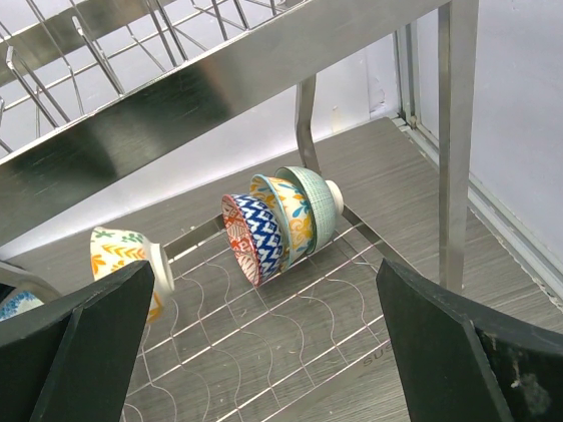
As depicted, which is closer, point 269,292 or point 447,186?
point 447,186

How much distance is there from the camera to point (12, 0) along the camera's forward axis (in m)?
0.523

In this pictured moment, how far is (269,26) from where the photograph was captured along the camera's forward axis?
0.161m

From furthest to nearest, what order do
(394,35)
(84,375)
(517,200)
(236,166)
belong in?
(236,166)
(394,35)
(517,200)
(84,375)

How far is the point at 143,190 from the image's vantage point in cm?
74.6

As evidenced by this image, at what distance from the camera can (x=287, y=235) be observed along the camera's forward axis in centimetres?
43.0

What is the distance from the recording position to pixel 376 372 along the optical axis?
408mm

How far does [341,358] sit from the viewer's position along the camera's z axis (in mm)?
429

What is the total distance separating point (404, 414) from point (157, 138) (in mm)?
351

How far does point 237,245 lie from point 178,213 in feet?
0.711

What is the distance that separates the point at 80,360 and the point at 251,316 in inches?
16.52

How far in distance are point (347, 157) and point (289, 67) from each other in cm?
51.2

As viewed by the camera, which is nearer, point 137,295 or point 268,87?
point 137,295

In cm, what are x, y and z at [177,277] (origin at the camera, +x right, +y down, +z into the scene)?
(-15.6, 10.0, 58.4)

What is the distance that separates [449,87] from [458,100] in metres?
0.013

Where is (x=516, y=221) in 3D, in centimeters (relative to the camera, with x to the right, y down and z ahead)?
(31.6, 1.4, 53.6)

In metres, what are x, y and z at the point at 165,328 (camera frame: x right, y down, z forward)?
(-0.157, 0.159, 0.524)

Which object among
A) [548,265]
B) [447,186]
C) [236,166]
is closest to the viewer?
[447,186]

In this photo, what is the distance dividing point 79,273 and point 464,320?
693mm

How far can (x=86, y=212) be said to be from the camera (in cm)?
74.5

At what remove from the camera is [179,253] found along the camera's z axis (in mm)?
616

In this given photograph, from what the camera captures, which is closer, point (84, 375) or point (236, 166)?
point (84, 375)

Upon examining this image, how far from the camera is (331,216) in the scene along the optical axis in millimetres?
453
